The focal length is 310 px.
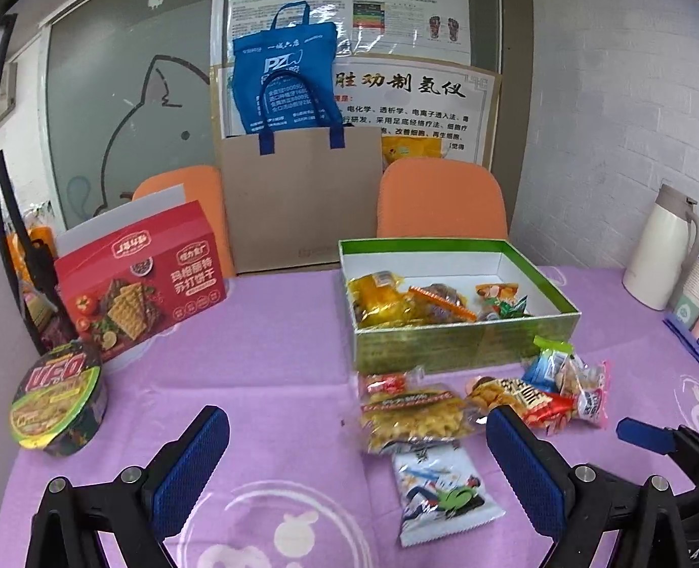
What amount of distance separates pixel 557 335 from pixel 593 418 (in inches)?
4.56

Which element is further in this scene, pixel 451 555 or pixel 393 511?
pixel 393 511

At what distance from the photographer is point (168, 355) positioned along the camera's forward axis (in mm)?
340

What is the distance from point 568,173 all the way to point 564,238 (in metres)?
0.214

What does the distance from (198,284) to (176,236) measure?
0.076m

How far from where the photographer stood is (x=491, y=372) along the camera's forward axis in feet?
1.036

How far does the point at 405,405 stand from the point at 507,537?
14.7cm

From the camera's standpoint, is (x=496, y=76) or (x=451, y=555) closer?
(x=451, y=555)

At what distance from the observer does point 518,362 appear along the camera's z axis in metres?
0.327

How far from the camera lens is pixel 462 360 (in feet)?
1.026

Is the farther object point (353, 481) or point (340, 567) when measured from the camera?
point (353, 481)

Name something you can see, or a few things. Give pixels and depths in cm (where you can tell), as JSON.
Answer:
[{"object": "paper bag", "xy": [301, 196], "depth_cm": 78.4}, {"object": "white thermos", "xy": [663, 245]}, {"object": "noodle bowl", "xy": [54, 403]}, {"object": "red cracker box", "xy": [138, 277], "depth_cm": 33.3}, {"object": "green box", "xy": [463, 350], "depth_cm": 30.3}]

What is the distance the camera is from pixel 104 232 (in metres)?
0.324

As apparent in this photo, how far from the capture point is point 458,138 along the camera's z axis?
974 millimetres

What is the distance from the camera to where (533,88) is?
32.64 inches

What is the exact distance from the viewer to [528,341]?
0.310 meters

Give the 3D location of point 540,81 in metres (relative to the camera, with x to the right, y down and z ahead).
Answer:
(0.658, -0.746, 0.778)

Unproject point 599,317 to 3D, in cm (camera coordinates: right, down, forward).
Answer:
(42.2, 4.3, 40.1)
